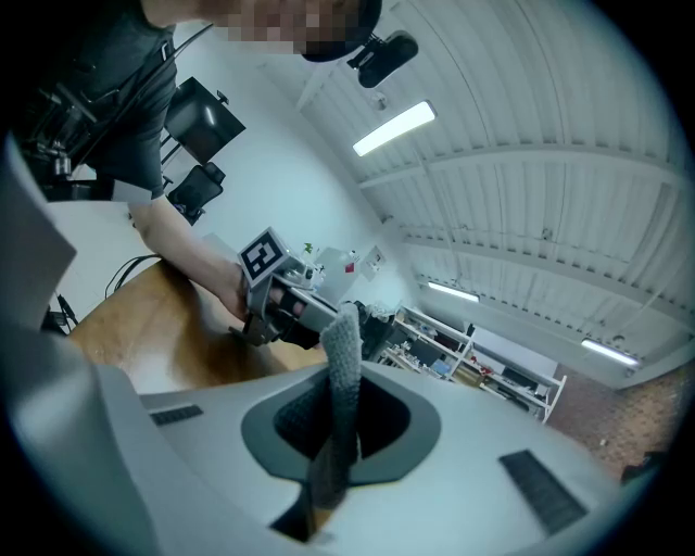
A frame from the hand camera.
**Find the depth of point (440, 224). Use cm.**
247.5 centimeters.

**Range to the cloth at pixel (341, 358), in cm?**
8.4 centimeters.

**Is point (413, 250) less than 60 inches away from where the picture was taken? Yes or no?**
No.

